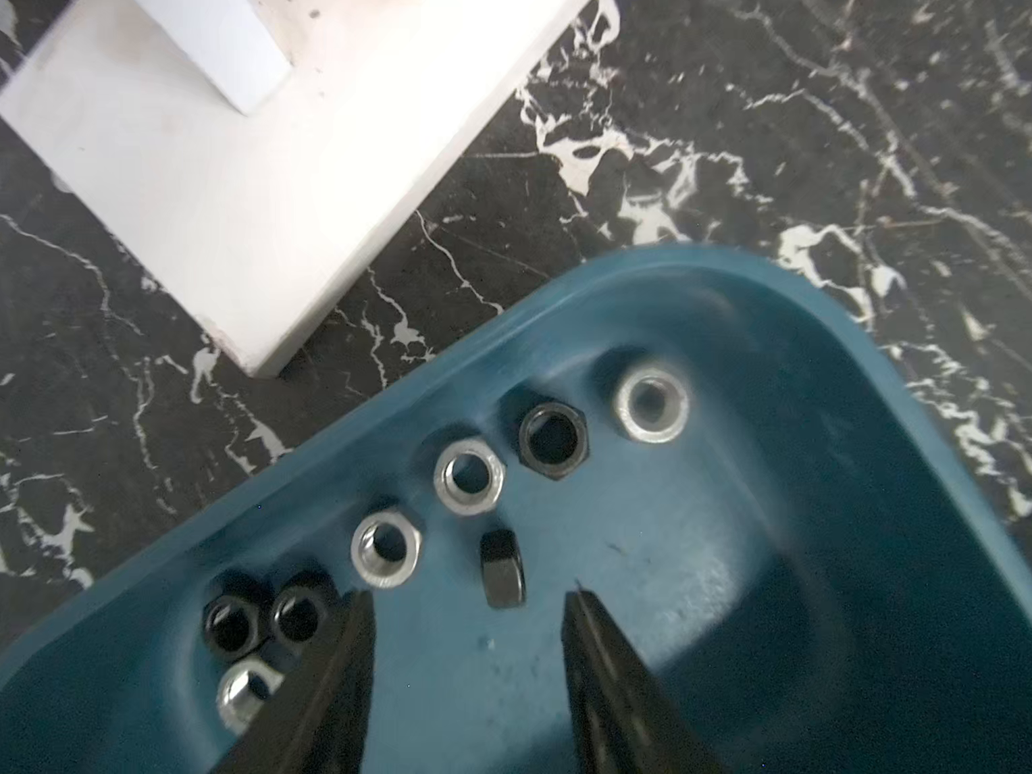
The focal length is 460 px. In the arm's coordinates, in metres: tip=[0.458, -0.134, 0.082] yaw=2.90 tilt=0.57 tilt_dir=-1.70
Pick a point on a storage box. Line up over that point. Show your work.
Storage box: at (850, 333)
Spot straight below the gripper: (485, 538)
Error right in the picture ≈ 0.081 m
Error up in the picture ≈ 0.054 m
Picture right, in the arm's axes = (cos(yaw), sin(yaw)) = (cos(2.90), sin(2.90)) = (-0.971, 0.239)
Picture up, in the arm's axes = (-sin(yaw), cos(yaw)) = (-0.239, -0.971)
Move = error right × picture right + error up × picture up = 0.081 × (-0.971, 0.239) + 0.054 × (-0.239, -0.971) = (-0.092, -0.033) m
Goal = tip + move = (0.458, -0.134) + (-0.092, -0.033) = (0.366, -0.167) m
Distance to move = √((-0.092)² + (-0.033)²) = 0.098 m
Lined up already (within 0.02 m)? 0.098 ≥ 0.02, so no
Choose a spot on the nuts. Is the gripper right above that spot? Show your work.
Nuts: at (469, 475)
Spot straight below the gripper: (485, 538)
Error right in the picture ≈ -0.006 m
Error up in the picture ≈ 0.017 m
Picture right, in the arm's axes = (cos(yaw), sin(yaw)) = (cos(2.90), sin(2.90)) = (-0.971, 0.239)
Picture up, in the arm's axes = (-sin(yaw), cos(yaw)) = (-0.239, -0.971)
Move = error right × picture right + error up × picture up = -0.006 × (-0.971, 0.239) + 0.017 × (-0.239, -0.971) = (0.002, -0.018) m
Goal = tip + move = (0.458, -0.134) + (0.002, -0.018) = (0.460, -0.152) m
Distance to move = √(0.002² + (-0.018)²) = 0.018 m
Lined up (within 0.02 m)? 0.018 < 0.02, so yes
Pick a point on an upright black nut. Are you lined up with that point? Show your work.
Upright black nut: at (502, 569)
Spot straight below the gripper: (485, 538)
Error right in the picture ≈ 0.006 m
Error up in the picture ≈ -0.007 m
Picture right, in the arm's axes = (cos(yaw), sin(yaw)) = (cos(2.90), sin(2.90)) = (-0.971, 0.239)
Picture up, in the arm's axes = (-sin(yaw), cos(yaw)) = (-0.239, -0.971)
Move = error right × picture right + error up × picture up = 0.006 × (-0.971, 0.239) + (-0.007) × (-0.239, -0.971) = (-0.004, 0.008) m
Goal = tip + move = (0.458, -0.134) + (-0.004, 0.008) = (0.454, -0.126) m
Distance to move = √((-0.004)² + 0.008²) = 0.009 m
Lined up (within 0.02 m)? 0.009 < 0.02, so yes
